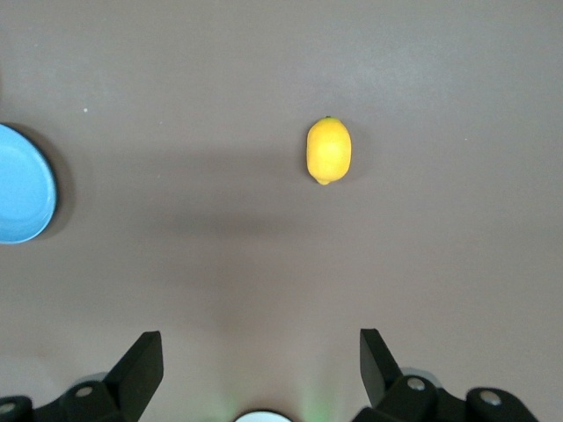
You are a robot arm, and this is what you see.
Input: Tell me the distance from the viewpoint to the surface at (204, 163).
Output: Roughly 51.8 cm.
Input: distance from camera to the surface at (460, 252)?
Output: Roughly 52.4 cm.
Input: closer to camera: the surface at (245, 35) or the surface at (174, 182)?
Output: The surface at (245, 35).
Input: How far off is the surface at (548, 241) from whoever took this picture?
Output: Roughly 50.6 cm.
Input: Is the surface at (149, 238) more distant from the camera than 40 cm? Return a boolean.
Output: True
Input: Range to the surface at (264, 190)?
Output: Roughly 52.3 cm.
